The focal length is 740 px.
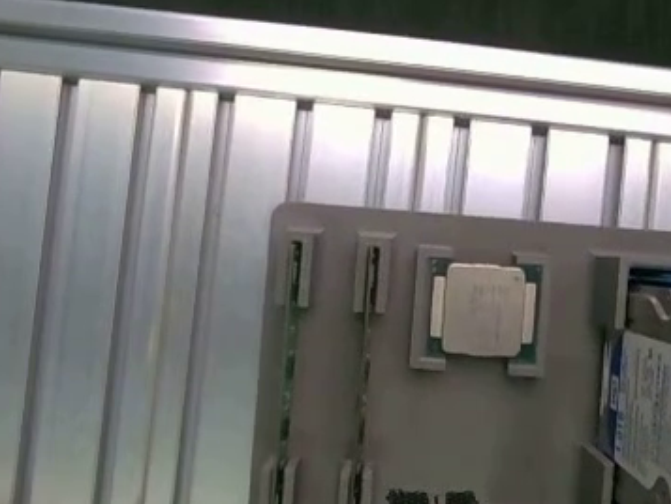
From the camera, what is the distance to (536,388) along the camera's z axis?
35.9 centimetres

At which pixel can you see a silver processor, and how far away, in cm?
(480, 311), 34.9 cm

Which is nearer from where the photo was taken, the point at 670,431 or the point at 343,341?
the point at 670,431

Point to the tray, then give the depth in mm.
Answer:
(553,437), 358 mm

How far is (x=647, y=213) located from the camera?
0.364m

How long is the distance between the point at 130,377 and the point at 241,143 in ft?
0.422

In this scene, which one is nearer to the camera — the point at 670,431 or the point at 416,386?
the point at 670,431

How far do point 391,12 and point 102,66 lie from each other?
91.0 centimetres

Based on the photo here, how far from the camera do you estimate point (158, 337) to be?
0.378 m

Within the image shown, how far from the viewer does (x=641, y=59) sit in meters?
1.193

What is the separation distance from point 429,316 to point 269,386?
0.086 meters

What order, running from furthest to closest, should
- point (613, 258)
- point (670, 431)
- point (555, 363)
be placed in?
point (555, 363) > point (613, 258) > point (670, 431)

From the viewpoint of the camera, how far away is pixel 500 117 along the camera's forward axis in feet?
1.211

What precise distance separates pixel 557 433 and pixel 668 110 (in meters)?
0.174

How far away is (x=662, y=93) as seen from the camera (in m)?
0.363

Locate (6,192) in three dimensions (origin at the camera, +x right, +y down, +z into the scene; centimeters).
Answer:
(-16.4, -3.0, 38.3)

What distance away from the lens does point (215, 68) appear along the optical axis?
0.377 meters

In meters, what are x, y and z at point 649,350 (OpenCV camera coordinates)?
(0.128, 0.040, 0.293)

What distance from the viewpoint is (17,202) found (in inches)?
15.06
